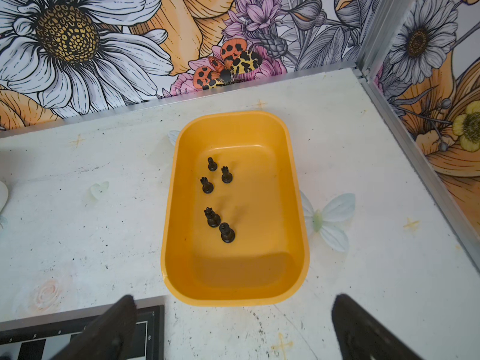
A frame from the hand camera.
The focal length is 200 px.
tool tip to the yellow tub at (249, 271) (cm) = 18
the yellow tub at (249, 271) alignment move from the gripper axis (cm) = right by 2 and down by 12
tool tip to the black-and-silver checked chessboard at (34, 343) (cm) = 31
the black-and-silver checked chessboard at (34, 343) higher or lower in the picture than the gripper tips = lower
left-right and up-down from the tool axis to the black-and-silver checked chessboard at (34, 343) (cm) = left by 24 and down by 18
